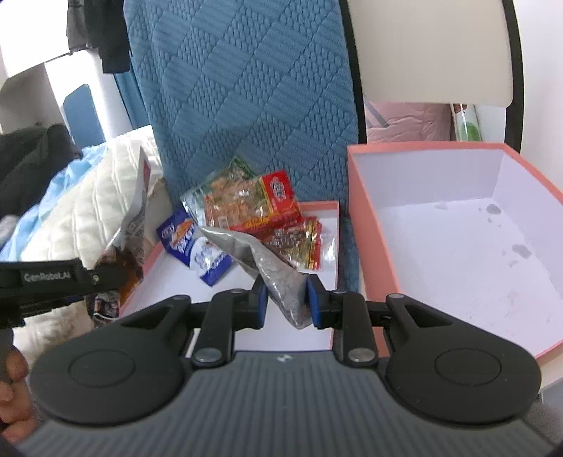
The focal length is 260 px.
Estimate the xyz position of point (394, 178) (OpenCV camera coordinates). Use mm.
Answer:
(172, -73, 387)

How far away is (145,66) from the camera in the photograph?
0.33 m

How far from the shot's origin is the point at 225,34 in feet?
0.98

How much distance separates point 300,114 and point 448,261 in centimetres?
30.3

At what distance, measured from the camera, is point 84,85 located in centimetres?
115.9

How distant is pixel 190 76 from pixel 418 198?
42.2 cm

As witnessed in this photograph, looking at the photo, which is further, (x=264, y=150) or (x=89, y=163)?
(x=89, y=163)

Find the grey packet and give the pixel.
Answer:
(278, 278)

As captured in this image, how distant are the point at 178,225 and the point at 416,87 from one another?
1.652 feet

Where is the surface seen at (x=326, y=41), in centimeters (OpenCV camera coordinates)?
(5.6, -25.5, 29.7)

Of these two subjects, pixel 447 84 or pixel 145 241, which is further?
pixel 145 241

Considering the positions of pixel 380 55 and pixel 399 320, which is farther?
pixel 380 55

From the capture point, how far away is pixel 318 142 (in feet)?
1.28

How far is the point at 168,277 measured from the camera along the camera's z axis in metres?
0.41

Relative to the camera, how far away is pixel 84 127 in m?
1.30

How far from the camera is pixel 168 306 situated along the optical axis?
0.270ft

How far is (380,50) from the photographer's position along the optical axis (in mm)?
323

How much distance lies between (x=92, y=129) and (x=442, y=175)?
1910mm
